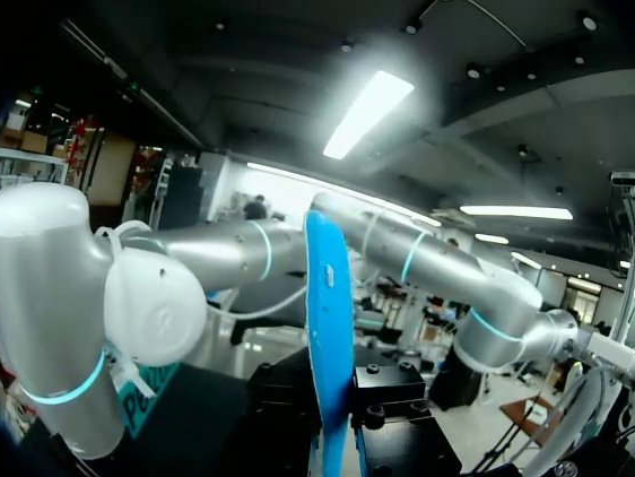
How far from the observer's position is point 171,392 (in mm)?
479

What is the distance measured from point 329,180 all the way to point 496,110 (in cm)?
383.9

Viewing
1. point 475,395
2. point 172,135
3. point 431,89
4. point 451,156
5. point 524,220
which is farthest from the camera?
point 172,135

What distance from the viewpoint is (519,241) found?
463.7 centimetres

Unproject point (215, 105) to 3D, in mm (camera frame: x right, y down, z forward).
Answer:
(-2017, -2596, 3805)

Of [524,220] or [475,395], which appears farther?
[524,220]

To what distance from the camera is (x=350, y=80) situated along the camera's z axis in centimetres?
228.8

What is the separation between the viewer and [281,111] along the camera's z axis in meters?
3.600

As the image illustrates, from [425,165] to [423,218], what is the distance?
5.690 ft

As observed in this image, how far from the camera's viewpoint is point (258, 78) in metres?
2.735

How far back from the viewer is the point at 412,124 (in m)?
2.870

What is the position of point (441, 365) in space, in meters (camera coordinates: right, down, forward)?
(1.123, 1.156, 1.746)

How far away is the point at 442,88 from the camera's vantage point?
6.310 ft

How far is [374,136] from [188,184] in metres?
3.017

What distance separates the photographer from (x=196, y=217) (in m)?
1.627

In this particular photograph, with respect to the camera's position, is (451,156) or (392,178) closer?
(451,156)

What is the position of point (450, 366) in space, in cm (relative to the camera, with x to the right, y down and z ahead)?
(115.8, 111.9, 164.0)

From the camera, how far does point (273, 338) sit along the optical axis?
7.604 ft

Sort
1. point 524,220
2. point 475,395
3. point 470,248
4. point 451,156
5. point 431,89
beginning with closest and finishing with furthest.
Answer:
1. point 475,395
2. point 431,89
3. point 451,156
4. point 524,220
5. point 470,248

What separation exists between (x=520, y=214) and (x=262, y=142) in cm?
528.4

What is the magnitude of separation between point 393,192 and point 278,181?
260.5 cm

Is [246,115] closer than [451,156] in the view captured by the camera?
No

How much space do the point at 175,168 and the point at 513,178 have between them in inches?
162.29
